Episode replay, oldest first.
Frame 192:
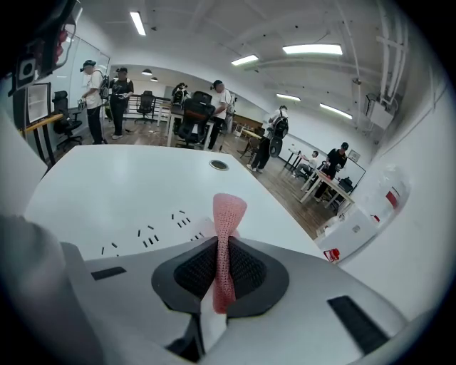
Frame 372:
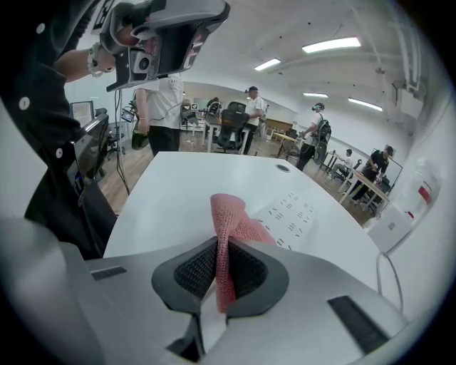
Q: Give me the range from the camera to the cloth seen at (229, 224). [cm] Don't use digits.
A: Eleven centimetres
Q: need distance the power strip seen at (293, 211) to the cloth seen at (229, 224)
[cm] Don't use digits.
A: Fourteen centimetres
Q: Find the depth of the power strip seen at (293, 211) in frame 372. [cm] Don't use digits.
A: Eighteen centimetres
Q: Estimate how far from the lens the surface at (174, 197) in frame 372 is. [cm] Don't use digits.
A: Twenty-one centimetres
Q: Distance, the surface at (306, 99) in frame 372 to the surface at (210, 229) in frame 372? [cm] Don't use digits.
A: Six hundred twenty-four centimetres
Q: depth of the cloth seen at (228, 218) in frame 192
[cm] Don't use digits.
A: Twelve centimetres
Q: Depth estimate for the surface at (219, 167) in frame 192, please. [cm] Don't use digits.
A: Thirty-four centimetres
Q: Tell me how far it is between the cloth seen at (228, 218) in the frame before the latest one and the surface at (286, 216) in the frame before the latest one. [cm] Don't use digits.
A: Twenty-one centimetres
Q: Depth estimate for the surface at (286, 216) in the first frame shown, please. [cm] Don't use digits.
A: Twenty-five centimetres
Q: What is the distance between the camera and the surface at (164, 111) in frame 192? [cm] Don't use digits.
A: Three hundred seventy-seven centimetres
